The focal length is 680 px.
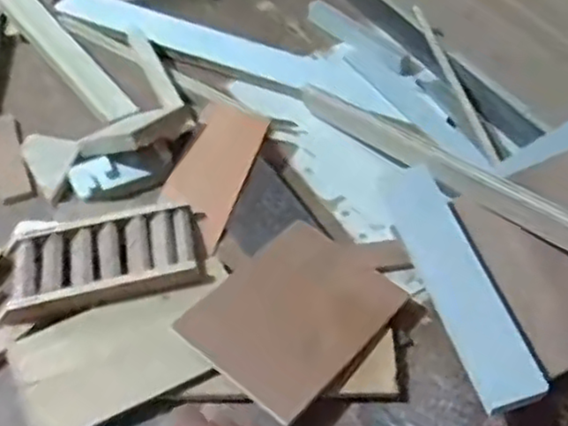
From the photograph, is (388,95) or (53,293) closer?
(53,293)

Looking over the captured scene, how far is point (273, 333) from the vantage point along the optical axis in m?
0.611

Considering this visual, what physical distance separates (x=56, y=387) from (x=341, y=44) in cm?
57.7

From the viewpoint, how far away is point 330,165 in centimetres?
75.0

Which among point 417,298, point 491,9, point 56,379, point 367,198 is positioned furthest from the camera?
point 491,9

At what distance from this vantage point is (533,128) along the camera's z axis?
0.750m

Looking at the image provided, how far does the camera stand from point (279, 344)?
0.608m

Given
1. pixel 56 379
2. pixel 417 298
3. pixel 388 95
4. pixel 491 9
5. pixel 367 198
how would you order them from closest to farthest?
pixel 56 379, pixel 417 298, pixel 367 198, pixel 388 95, pixel 491 9

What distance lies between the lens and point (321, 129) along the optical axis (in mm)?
797

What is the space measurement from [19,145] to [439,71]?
0.502m

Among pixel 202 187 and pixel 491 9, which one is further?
pixel 491 9

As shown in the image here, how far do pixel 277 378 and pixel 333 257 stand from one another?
0.411 feet

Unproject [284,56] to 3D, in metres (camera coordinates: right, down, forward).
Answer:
(0.001, -0.198, 0.868)

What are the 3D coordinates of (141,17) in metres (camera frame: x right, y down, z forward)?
(-0.188, -0.261, 0.928)

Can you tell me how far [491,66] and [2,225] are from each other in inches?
25.00

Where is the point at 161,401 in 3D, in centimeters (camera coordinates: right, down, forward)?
(-10.0, 15.5, 56.7)

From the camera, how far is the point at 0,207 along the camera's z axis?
0.723 metres

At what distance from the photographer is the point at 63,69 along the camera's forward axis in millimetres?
840

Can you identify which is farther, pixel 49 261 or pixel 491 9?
pixel 491 9

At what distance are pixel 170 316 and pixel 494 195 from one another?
317 mm

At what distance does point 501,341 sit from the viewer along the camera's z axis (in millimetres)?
551

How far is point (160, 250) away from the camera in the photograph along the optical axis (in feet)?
2.072

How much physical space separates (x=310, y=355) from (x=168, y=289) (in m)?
0.139
